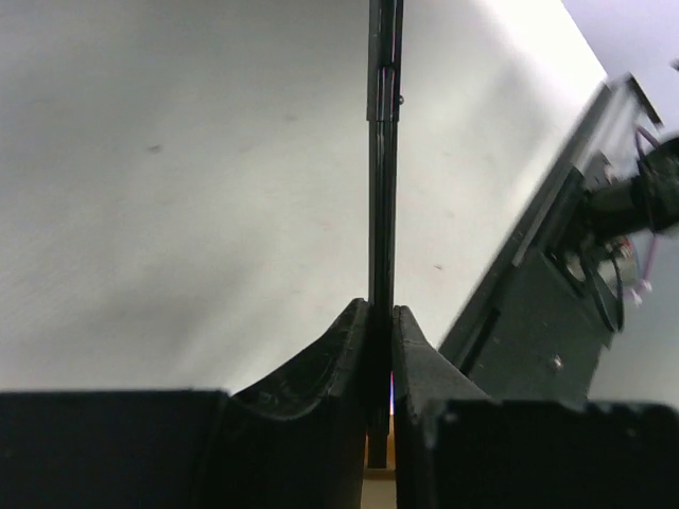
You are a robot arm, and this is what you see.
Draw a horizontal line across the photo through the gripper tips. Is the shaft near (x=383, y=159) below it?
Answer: No
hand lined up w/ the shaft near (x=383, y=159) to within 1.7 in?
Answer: No
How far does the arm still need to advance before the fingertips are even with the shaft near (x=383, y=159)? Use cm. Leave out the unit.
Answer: 1.1
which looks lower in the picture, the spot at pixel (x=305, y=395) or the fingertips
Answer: The spot at pixel (x=305, y=395)
